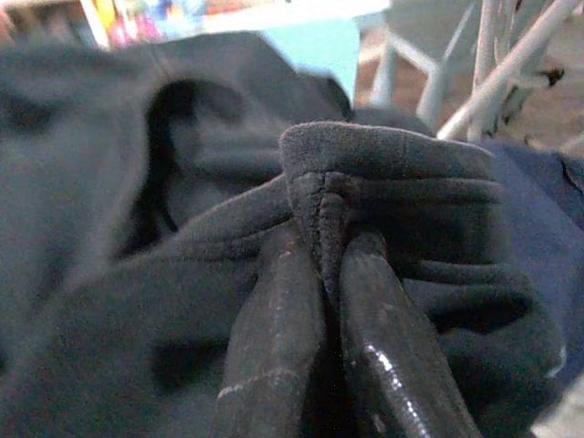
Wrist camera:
* **depth of pixel column 116, row 397:** 87 millimetres
* **depth of pixel column 159, row 353:** 89 millimetres
* **depth of pixel column 344, row 385:** 60 millimetres
* **depth of pixel column 8, row 307:** 108 millimetres
* **depth of pixel column 516, row 279:** 99 millimetres
* **depth of pixel column 276, row 268:** 70 millimetres
* **Euclidean distance pixel column 344, row 385 to pixel column 8, row 307:** 103 millimetres
